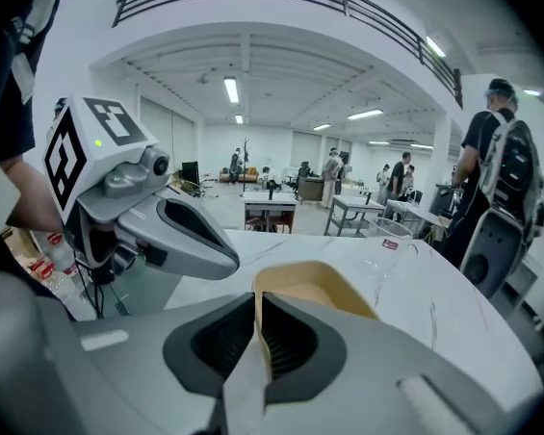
* **the container near (313, 282) range from camera (feet):** 0.7
* **the point at (320, 101) range from camera (feet):** 10.8
* **the point at (214, 166) range from camera (feet):** 17.5
* **the cup near (390, 244) range from camera (feet):** 0.7
* **the point at (245, 96) range from camera (feet):** 10.7
* **the point at (258, 246) range from camera (feet):** 1.0
* **the point at (278, 149) z distance from camera (feet):** 17.3
* **larger camera distance the point at (365, 223) or the point at (263, 123):** point at (263, 123)
